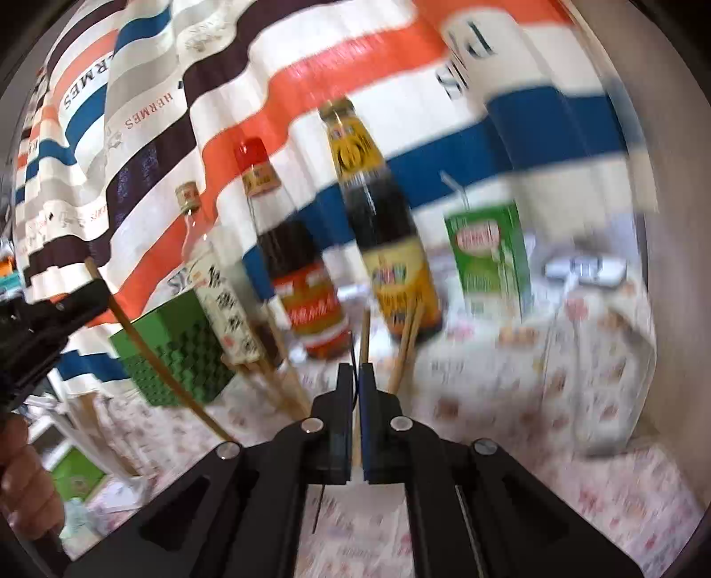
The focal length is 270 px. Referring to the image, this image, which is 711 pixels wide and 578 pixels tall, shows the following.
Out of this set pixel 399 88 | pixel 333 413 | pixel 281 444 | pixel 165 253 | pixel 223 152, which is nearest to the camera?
pixel 281 444

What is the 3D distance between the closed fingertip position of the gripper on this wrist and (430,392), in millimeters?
156

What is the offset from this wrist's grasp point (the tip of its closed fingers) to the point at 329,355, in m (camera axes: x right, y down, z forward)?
(-0.028, 0.023, 0.164)

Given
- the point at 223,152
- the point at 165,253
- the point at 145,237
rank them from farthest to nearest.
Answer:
the point at 165,253, the point at 145,237, the point at 223,152

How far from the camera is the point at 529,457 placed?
21.3cm

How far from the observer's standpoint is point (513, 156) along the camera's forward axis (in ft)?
0.533

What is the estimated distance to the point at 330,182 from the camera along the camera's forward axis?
0.822 ft

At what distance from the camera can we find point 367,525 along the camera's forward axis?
215 millimetres

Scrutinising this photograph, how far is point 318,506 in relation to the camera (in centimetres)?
25.7

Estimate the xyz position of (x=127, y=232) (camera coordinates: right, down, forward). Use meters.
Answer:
(-0.341, -0.102, 0.295)

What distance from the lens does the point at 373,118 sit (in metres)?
0.226

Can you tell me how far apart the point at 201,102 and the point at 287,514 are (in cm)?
38.9

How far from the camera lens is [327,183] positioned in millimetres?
252

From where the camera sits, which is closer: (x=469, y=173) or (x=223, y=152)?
(x=469, y=173)

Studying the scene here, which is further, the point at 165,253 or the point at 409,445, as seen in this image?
the point at 165,253

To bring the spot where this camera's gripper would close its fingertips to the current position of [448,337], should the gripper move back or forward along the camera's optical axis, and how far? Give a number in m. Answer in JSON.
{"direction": "forward", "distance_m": 0.121}

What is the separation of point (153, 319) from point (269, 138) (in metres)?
0.255

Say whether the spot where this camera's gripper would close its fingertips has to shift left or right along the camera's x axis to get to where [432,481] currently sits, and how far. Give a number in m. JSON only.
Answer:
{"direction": "right", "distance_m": 0.018}

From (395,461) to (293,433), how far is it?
1.22 inches

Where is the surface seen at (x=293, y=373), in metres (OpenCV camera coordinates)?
(-0.068, 0.082, 0.295)

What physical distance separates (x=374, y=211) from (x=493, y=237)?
0.350 ft

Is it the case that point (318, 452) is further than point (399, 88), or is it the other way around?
point (399, 88)

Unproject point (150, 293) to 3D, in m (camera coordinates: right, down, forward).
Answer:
(-0.349, -0.011, 0.374)

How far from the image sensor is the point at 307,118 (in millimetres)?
223

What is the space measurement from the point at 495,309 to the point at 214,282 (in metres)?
0.302

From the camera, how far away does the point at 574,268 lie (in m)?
0.223

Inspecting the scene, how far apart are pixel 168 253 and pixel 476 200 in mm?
438
